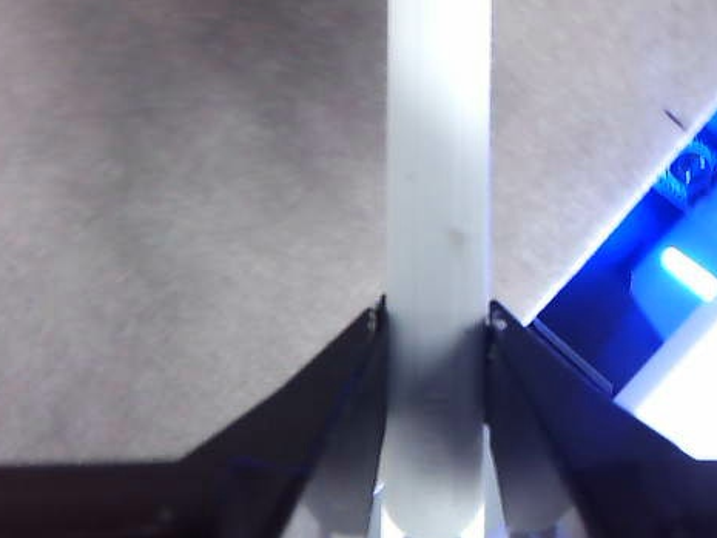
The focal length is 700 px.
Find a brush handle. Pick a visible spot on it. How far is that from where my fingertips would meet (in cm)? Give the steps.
Where the fingertips would meet: pixel (435, 325), depth ≈ 13.3 cm
Brush handle: pixel (440, 122), depth ≈ 11.5 cm
Ahead = object depth − fingertip depth = 11.5 − 13.3 = -1.8 cm
Right of the fingertips ≈ 0.1 cm
Down from the fingertips ≈ -3.7 cm
Total distance = √(ahead² + right² + down²) = √((-1.8)² + 0.1² + (-3.7)²) = 4.1 cm
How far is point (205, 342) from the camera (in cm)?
25.1
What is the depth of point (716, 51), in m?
0.238
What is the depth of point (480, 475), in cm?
11.7
